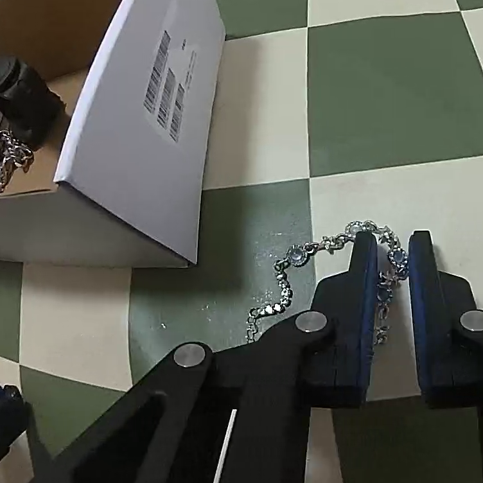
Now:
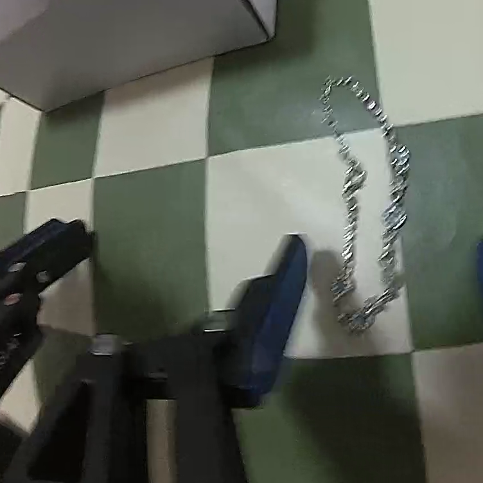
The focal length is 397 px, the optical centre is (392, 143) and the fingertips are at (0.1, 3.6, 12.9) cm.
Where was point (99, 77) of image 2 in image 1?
[13, 254]
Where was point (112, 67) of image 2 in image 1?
[23, 251]
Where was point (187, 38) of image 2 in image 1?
[95, 251]
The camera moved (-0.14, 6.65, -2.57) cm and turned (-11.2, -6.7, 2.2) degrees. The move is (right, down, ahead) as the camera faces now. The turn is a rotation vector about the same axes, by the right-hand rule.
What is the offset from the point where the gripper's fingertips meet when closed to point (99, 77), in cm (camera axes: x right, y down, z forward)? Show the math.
Same point in image 1: (13, 254)
Lens distortion: too large to triangulate
Estimated depth ≈ 16.5 cm
Right of the camera ≈ -15.4 cm
Down from the camera ≈ -3.5 cm
Offset = (right, down, depth) - fingertips = (-15.4, -3.5, 16.5) - (0.1, 3.6, 12.9) = (-15.5, -7.1, 3.6) cm
If I closed now, would that point be between the fingertips? no
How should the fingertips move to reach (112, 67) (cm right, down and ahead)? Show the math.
Same point in image 1: (23, 251)
Lens distortion: too large to triangulate
Estimated depth ≈ 16.0 cm
Right of the camera ≈ -14.1 cm
Down from the camera ≈ -3.8 cm
Offset = (right, down, depth) - fingertips = (-14.1, -3.8, 16.0) - (0.1, 3.6, 12.9) = (-14.2, -7.4, 3.1) cm
If I closed now, would that point be between the fingertips? no
